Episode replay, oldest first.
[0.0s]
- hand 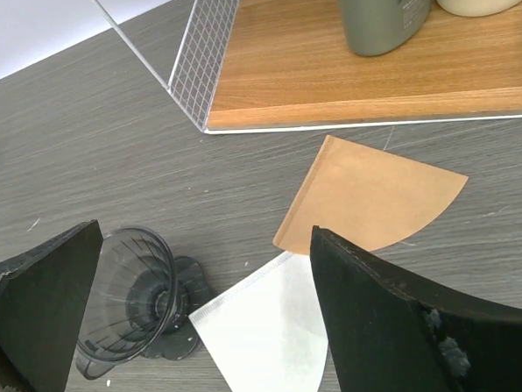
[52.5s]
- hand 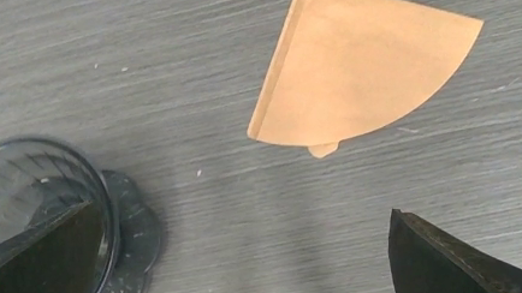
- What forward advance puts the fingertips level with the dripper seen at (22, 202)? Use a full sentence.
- To be level with the dripper seen at (22, 202), the gripper must still advance 0.088 m.
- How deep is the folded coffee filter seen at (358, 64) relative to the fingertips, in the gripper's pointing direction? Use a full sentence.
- The remaining forward travel before the fingers are even with the folded coffee filter seen at (358, 64) is 0.171 m.
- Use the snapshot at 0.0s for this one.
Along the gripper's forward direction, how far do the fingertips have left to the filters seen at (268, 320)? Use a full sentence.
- The fingertips would come level with the filters seen at (268, 320) after a forward move of 0.033 m.
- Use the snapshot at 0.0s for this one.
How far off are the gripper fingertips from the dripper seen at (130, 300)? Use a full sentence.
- Measured from the fingertips, the dripper seen at (130, 300) is 0.220 m away.
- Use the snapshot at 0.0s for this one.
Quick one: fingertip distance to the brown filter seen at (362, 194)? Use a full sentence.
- The gap from the gripper tips to the brown filter seen at (362, 194) is around 0.211 m.
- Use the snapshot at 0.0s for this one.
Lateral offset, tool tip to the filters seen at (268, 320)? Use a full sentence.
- Centering the tool tip on the filters seen at (268, 320) calls for a sideways translation of 0.050 m to the right.
